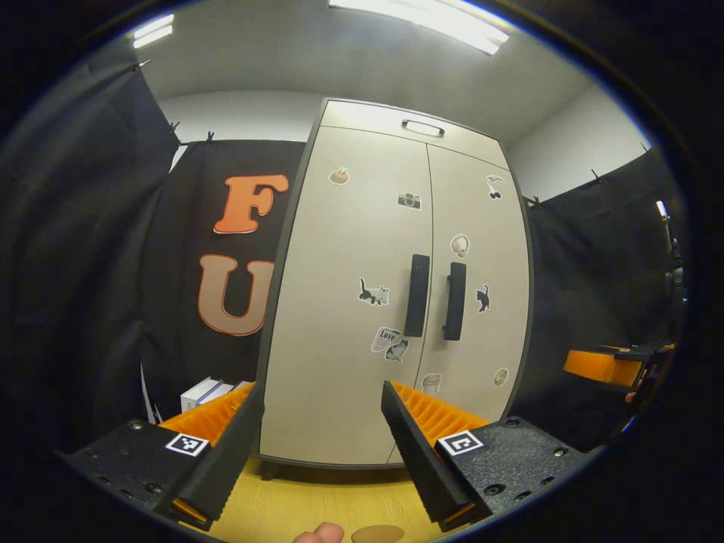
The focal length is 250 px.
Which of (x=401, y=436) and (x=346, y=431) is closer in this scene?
(x=401, y=436)

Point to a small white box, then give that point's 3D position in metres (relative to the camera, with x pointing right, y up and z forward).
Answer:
(204, 389), at (-0.337, -0.302, 0.390)

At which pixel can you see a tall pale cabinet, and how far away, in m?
(364, 302), 0.375 m

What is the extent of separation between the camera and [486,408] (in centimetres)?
36.4

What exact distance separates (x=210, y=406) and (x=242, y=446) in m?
0.03

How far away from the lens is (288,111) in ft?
3.72

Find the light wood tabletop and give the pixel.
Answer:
[312,505]

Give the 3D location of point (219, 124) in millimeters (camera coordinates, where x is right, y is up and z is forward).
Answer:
(-800, 1023, 1000)

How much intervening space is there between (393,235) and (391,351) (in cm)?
21.7

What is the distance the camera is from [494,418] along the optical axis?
35.7cm

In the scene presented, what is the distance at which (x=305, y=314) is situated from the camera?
357 millimetres

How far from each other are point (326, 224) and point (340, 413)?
36.2 centimetres

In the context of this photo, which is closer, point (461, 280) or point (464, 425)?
point (464, 425)

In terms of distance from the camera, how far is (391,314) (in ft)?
1.24

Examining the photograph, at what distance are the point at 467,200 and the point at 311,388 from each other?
493mm

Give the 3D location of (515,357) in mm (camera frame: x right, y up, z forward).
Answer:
(326, -194, 394)

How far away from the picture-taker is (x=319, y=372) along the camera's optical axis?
0.34m

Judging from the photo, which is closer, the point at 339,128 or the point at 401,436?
the point at 401,436

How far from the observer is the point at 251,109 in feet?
3.46

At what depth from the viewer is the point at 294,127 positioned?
3.515ft

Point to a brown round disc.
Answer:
(378, 534)
